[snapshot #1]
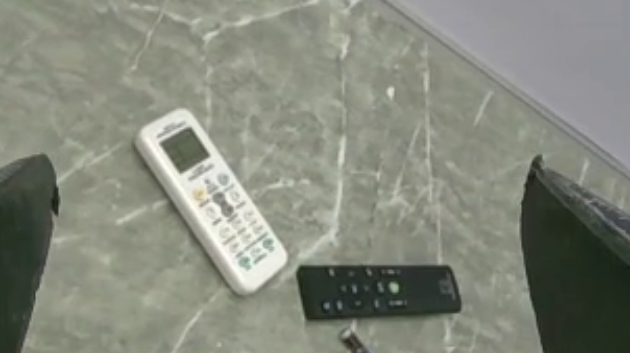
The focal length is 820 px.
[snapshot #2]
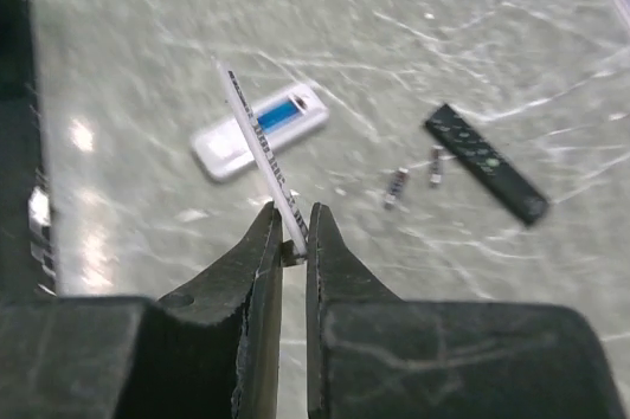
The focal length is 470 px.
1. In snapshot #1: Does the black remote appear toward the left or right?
Right.
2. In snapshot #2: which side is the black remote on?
Right.
